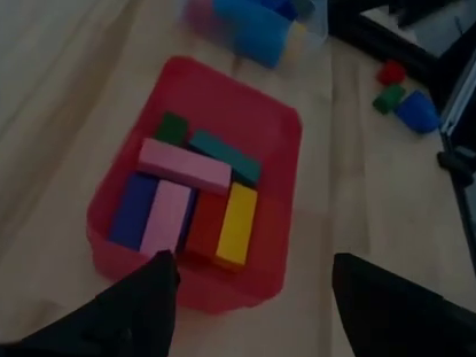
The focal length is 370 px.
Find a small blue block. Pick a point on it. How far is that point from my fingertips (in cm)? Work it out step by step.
Where the fingertips would meet: at (260, 272), depth ≈ 11.0 cm
Small blue block: at (415, 111), depth ≈ 51.9 cm
Ahead = object depth - fingertip depth = 51.9 - 11.0 = 40.9 cm
Right of the fingertips ≈ 25.6 cm
Down from the fingertips ≈ -15.4 cm
Distance = √(ahead² + right² + down²) = √(40.9² + 25.6² + (-15.4)²) = 50.6 cm
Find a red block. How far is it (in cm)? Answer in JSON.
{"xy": [390, 76], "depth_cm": 55.9}
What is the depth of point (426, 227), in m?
0.430
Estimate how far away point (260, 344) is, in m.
0.281
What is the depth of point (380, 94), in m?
0.524
